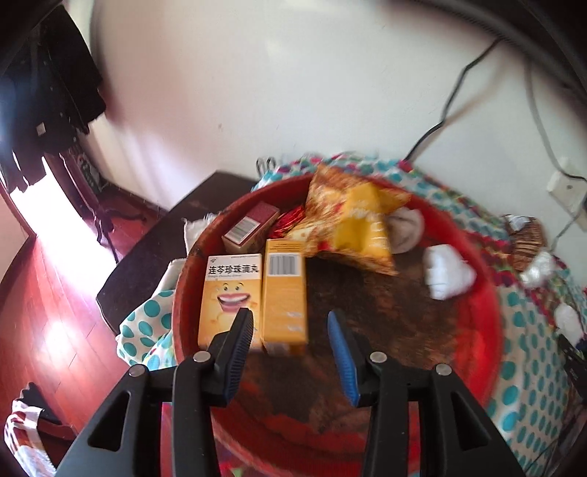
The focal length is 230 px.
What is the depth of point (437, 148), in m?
0.293
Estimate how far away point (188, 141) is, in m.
0.590
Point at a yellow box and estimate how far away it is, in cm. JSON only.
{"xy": [284, 333], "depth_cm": 14.2}
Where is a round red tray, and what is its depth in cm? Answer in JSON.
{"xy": [229, 428], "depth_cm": 11.7}
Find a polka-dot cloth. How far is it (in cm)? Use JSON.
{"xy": [145, 340], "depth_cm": 26.8}
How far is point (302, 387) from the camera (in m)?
0.162
